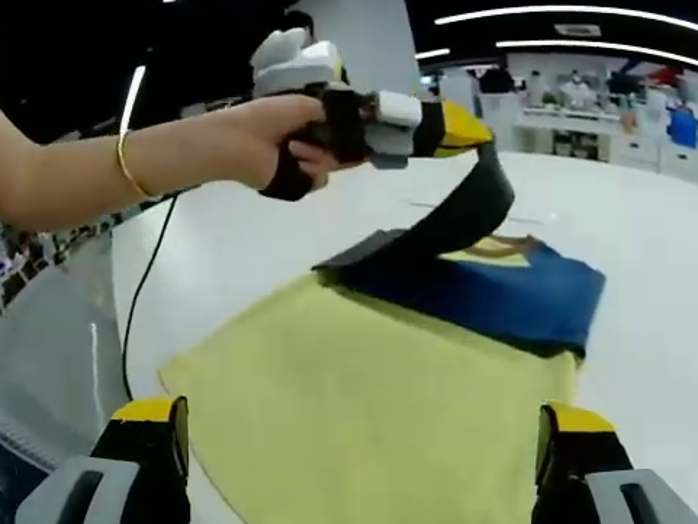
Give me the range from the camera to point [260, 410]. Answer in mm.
228mm
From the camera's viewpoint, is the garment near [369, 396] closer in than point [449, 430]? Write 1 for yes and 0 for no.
0
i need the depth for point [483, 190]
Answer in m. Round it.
0.22m
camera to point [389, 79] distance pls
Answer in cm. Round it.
281cm
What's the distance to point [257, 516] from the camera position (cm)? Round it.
14cm
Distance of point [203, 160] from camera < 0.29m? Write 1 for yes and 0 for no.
1
